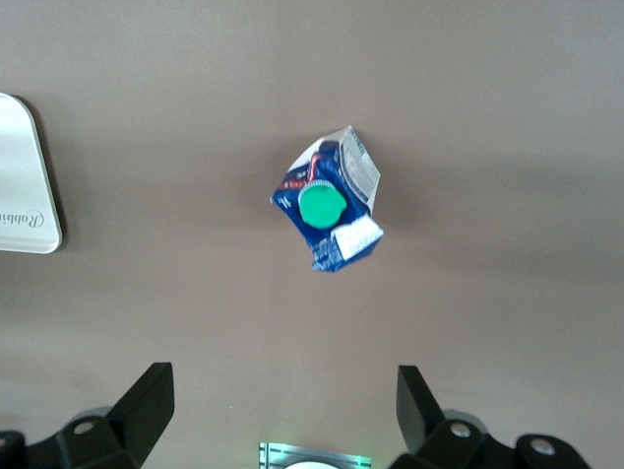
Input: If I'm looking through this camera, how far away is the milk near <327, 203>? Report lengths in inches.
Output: Around 10.8 in.
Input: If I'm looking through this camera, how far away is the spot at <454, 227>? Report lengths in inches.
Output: Around 18.4 in.
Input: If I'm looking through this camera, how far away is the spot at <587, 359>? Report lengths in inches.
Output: Around 20.0 in.
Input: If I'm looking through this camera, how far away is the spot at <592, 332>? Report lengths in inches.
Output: Around 19.4 in.
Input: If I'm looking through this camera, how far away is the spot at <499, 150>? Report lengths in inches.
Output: Around 16.8 in.
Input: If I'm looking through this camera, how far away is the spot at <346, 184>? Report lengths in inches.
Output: Around 11.4 in.
